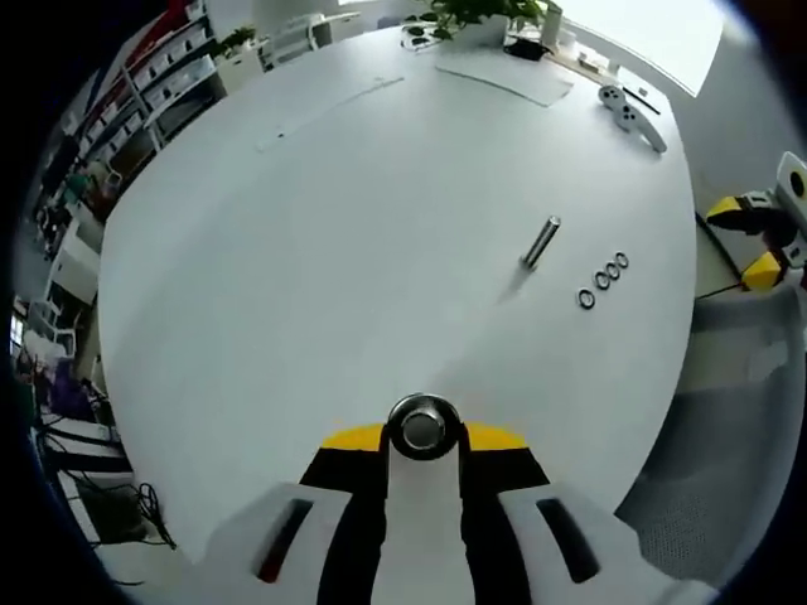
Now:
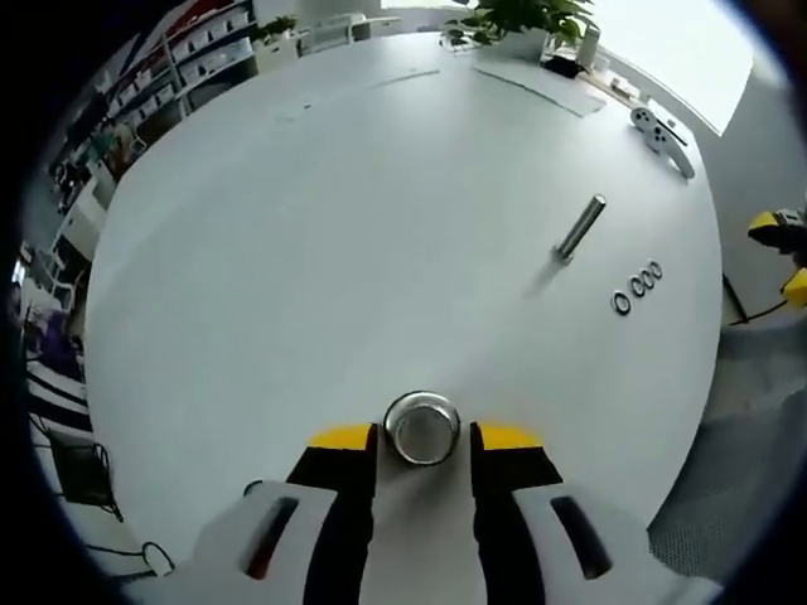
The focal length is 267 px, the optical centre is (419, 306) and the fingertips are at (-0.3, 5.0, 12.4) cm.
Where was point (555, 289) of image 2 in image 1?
[525, 294]
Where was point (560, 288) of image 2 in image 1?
[528, 293]
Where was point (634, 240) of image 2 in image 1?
[601, 232]
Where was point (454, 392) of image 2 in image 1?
[446, 392]
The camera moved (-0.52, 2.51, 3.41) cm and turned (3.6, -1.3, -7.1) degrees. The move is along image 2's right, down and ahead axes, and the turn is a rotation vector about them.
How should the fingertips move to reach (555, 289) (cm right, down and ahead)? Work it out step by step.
In image 1: (525, 294)
Lens distortion: small
Without the rotation = (525, 294) rotated by (-3.6, 1.3, 7.1) degrees = (532, 324)
Parallax in y = 324 − 289 = 35 px
Pixels from centre = 324 − 306 = 18 px
Depth = (focal length × move down − pixels from centre × move ahead) / parallax = (267 × 2.51 − 18 × 3.41) / 35 = (670.17 − 61.38) / 35 = 608.79 / 35 = 17.4 cm
Right of the camera ≈ 9.7 cm
Down from the camera ≈ -1.3 cm
Offset = (right, down, depth) − fingertips = (9.7, -1.3, 17.4) − (-0.3, 5.0, 12.4) = (10.0, -6.3, 5.0) cm
Between the fingers? no
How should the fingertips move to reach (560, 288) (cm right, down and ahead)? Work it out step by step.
In image 1: (528, 293)
Lens distortion: small
Without the rotation = (528, 293) rotated by (-3.6, 1.3, 7.1) degrees = (535, 324)
Parallax in y = 324 − 288 = 36 px
Pixels from centre = 324 − 306 = 18 px
Depth = (focal length × move down − pixels from centre × move ahead) / parallax = (267 × 2.51 − 18 × 3.41) / 36 = (670.17 − 61.38) / 36 = 608.79 / 36 = 16.9 cm
Right of the camera ≈ 9.9 cm
Down from the camera ≈ -1.3 cm
Offset = (right, down, depth) − fingertips = (9.9, -1.3, 16.9) − (-0.3, 5.0, 12.4) = (10.2, -6.3, 4.5) cm
Between the fingers? no
